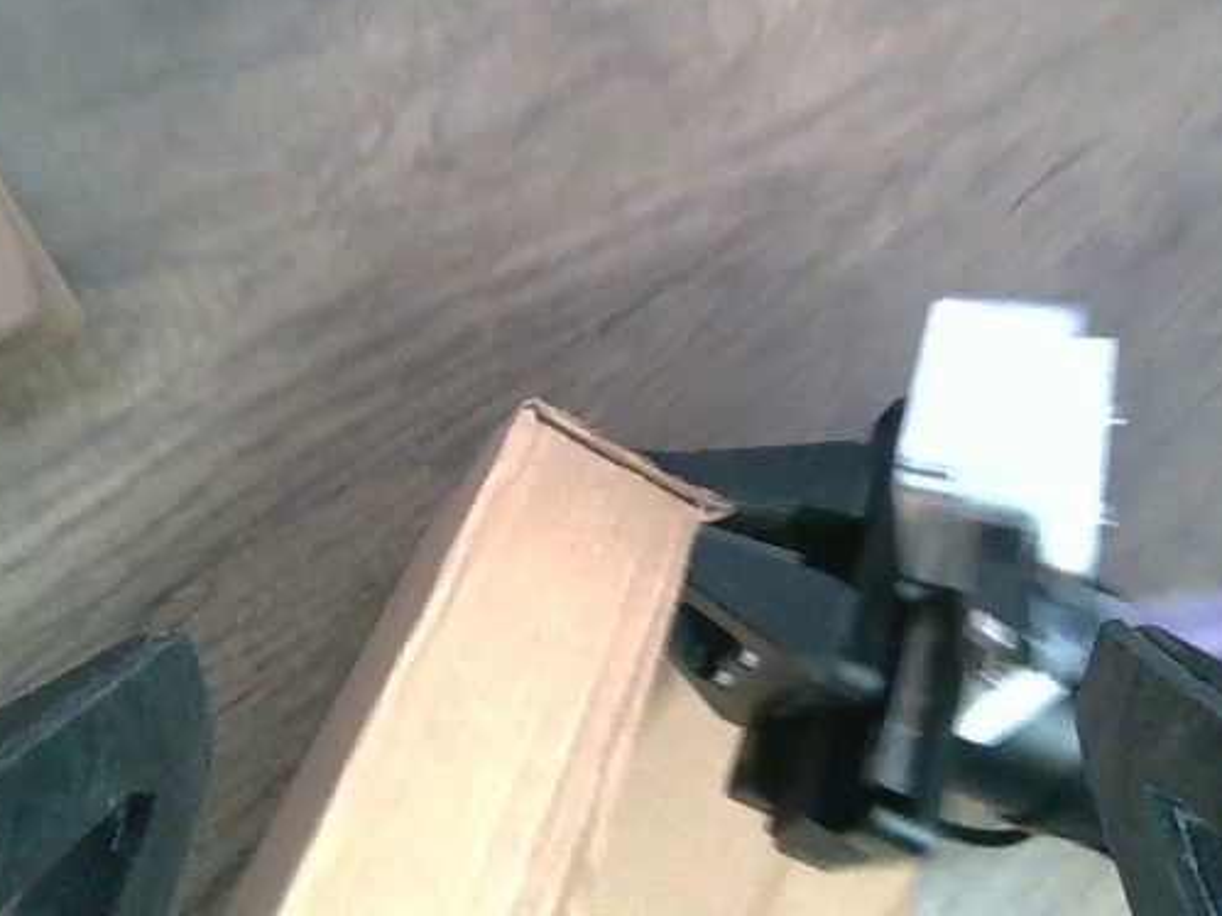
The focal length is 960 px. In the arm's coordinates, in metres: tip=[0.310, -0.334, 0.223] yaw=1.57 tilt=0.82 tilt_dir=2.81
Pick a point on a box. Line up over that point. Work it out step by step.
Box: at (491, 770)
Going straight down, the gripper lands at: (480, 675)
Offset right in the picture ≈ 0.003 m
Offset up in the picture ≈ -0.016 m
Picture right, in the arm's axes = (cos(yaw), sin(yaw)) = (cos(1.57), sin(1.57)) = (0.001, 1.000)
Picture up, in the arm's axes = (-sin(yaw), cos(yaw)) = (-1.000, 0.001)
Move = offset right · picture right + offset up · picture up = 0.003 · (0.001, 1.000) + (-0.016) · (-1.000, 0.001) = (0.016, 0.003) m
Goal = tip + move = (0.310, -0.334) + (0.016, 0.003) = (0.326, -0.331) m
Distance to move = √(0.016² + 0.003²) = 0.016 m
Lined up already (within 0.02 m)? 0.016 < 0.02, so yes
